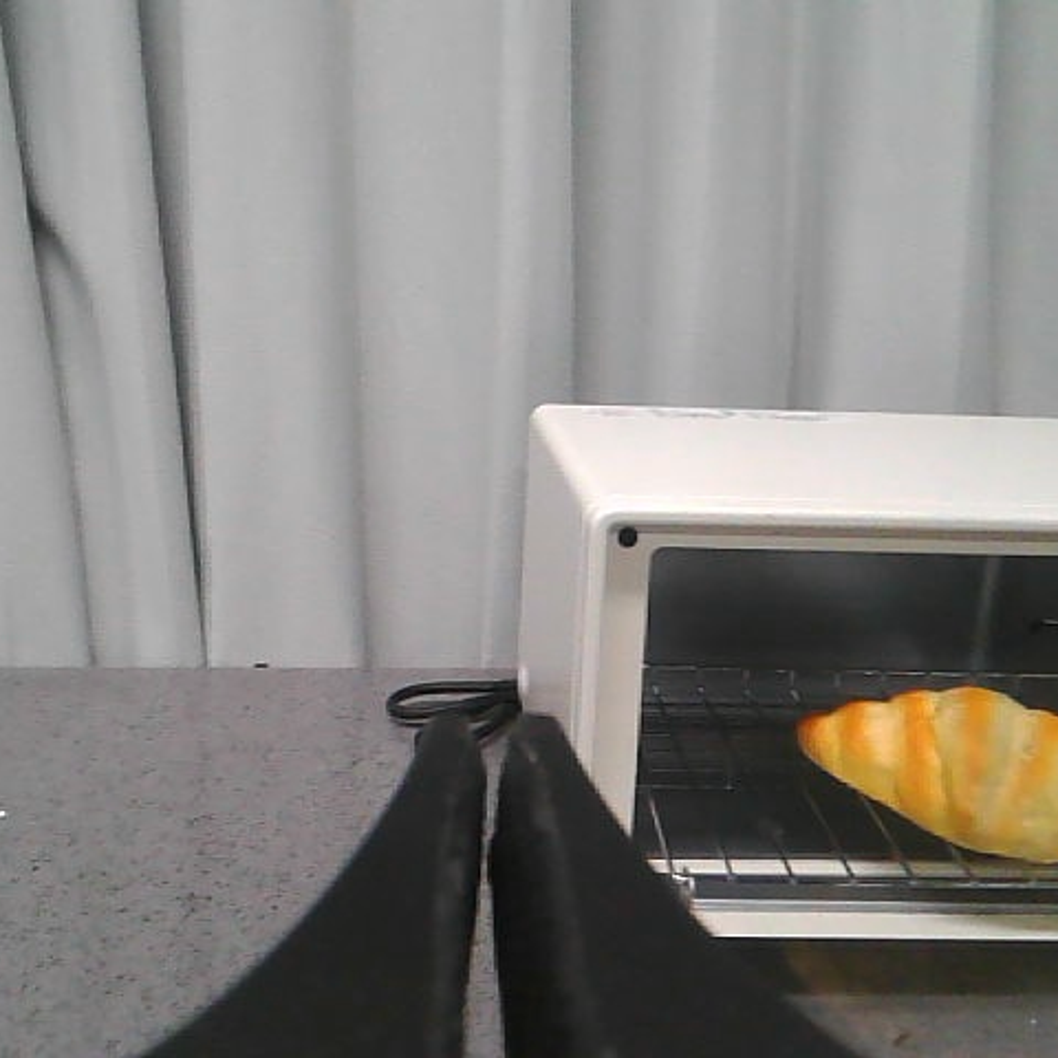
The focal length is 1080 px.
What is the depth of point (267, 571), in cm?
71.7
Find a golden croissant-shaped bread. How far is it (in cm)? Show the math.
Position in the image: (990, 772)
Edges: (976, 849), (1032, 710)
Span in pixels = √((1032 − 976)² + (849 − 710)²) = 150 px
Physical span ≈ 5.9 cm
Distance = focal length × physical span ÷ span in pixels = 1080 × 5.9 ÷ 150 = 42.5 cm
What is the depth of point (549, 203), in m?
0.665
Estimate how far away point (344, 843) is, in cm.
54.1
